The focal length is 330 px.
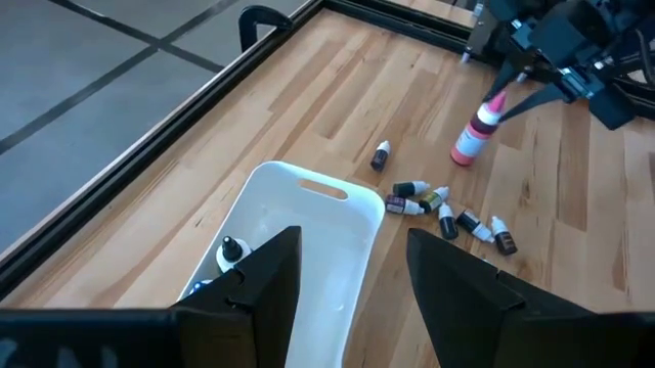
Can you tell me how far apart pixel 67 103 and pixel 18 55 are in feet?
1.831

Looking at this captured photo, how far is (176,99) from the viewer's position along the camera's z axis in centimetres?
178.9

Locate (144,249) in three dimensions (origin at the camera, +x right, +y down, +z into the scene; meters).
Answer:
(-0.207, 0.070, 0.366)

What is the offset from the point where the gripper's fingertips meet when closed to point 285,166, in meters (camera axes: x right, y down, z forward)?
(-0.057, -0.041, 0.237)

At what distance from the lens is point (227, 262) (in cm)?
26.5

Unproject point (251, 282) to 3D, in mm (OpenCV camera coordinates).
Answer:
(-16, 19, 67)

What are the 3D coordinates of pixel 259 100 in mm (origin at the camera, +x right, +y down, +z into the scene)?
(-112, -137, 524)

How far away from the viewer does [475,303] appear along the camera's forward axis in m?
0.068

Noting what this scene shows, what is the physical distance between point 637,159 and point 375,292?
496mm

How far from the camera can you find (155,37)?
2.105 metres

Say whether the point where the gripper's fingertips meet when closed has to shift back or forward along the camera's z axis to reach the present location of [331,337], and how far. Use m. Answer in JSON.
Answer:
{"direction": "forward", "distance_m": 0.219}

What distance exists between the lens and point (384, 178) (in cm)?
45.6

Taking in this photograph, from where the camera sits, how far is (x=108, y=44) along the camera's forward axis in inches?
79.55

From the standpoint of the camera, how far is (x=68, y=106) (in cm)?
169.5

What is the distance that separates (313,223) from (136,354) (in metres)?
0.365

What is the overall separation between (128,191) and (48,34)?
7.842 feet

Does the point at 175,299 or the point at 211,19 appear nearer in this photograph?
the point at 175,299

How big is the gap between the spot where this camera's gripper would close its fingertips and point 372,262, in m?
0.284

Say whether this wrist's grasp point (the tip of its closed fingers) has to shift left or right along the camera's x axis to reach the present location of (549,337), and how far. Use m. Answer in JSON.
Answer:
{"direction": "right", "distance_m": 0.023}

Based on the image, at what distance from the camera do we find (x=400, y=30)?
674 mm

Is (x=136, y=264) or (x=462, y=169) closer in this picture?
(x=136, y=264)

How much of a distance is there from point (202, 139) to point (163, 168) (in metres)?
0.067

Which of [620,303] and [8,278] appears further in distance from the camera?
[620,303]

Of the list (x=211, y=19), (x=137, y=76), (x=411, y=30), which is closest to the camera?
(x=411, y=30)

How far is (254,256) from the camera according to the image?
81 mm

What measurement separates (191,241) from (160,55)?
2.037m

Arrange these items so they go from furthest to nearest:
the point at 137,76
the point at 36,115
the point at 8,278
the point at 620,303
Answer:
the point at 137,76 > the point at 36,115 > the point at 620,303 > the point at 8,278
